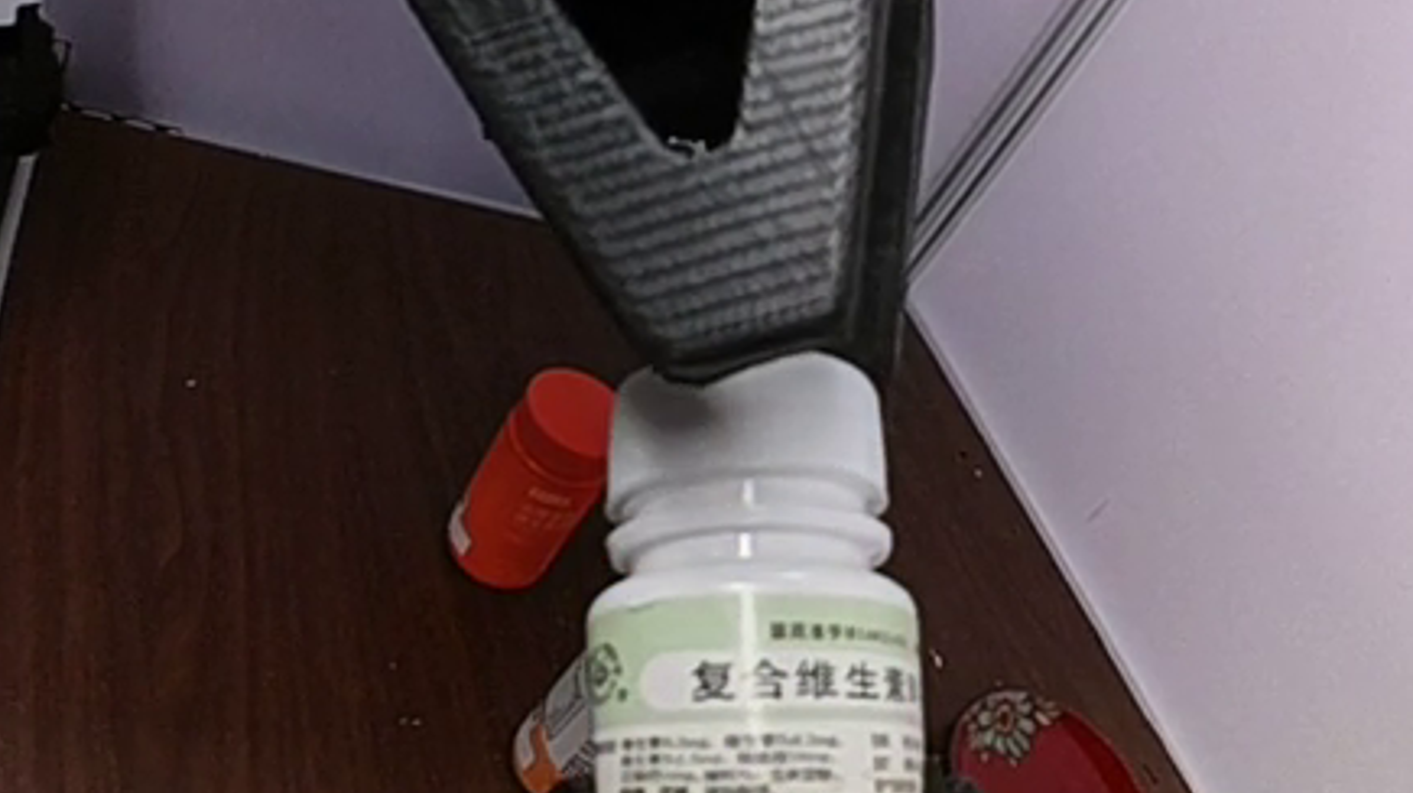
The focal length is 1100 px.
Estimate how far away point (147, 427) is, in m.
0.460
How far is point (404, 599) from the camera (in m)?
0.470
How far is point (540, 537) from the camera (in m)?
0.485
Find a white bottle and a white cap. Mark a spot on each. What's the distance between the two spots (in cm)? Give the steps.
White bottle: pixel (755, 648), depth ≈ 7.8 cm
White cap: pixel (800, 414), depth ≈ 9.0 cm
Gap across the image ≈ 1.6 cm
Depth gap = 9.0 - 7.8 = 1.2 cm
Straight-line distance = √(gap across the image² + depth gap²) = √(1.6² + 1.2²) = 2.0 cm
